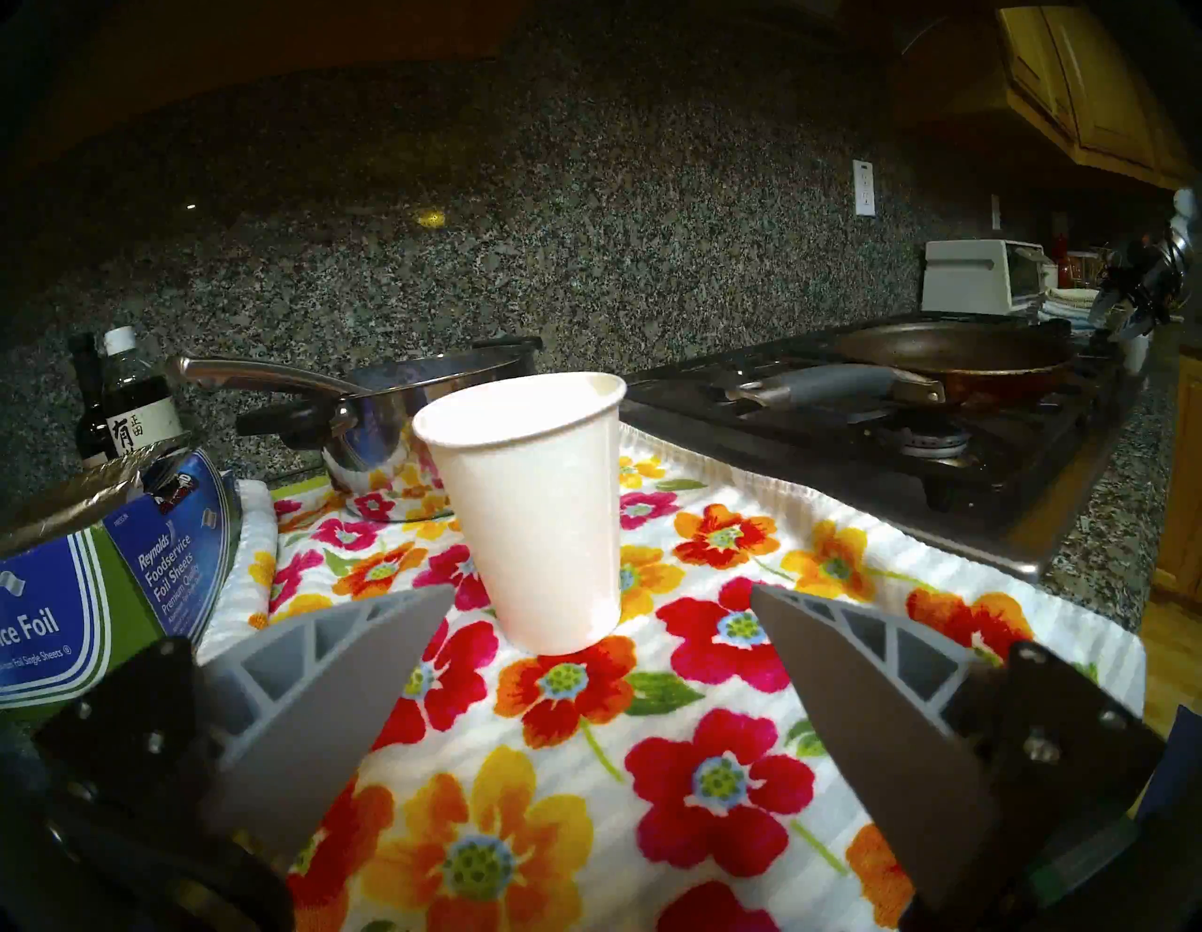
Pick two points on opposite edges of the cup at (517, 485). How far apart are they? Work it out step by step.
Physical span ≈ 12.2 cm
Endpoints: (513, 643), (520, 378)
Apparent span = √((520 - 513)² + (643 - 378)²) = 265 px
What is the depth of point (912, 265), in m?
0.996
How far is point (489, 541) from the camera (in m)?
0.168
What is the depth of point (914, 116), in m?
0.814
